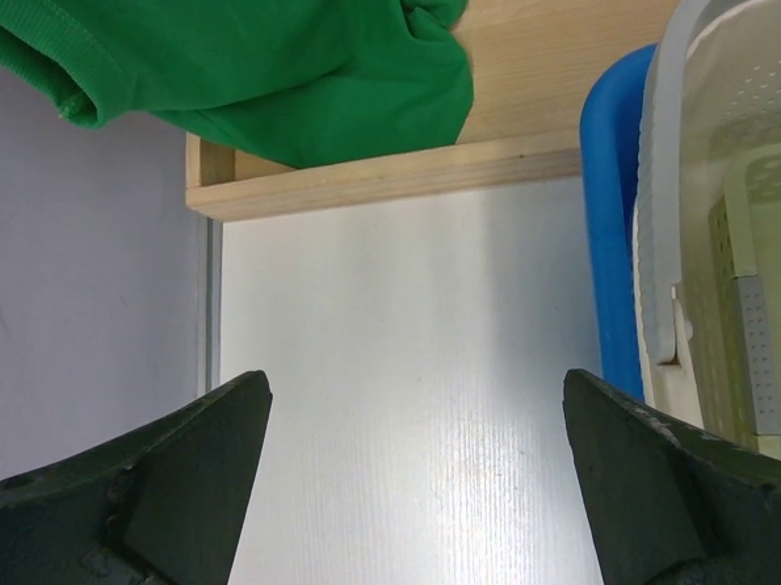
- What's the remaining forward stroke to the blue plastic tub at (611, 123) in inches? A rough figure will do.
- 6in.
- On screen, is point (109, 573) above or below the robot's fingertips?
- Below.
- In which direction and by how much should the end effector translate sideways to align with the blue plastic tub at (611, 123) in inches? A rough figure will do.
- 4in to the right.
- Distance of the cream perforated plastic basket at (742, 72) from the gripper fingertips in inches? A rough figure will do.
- 8in.
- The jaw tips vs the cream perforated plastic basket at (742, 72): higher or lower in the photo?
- Lower.
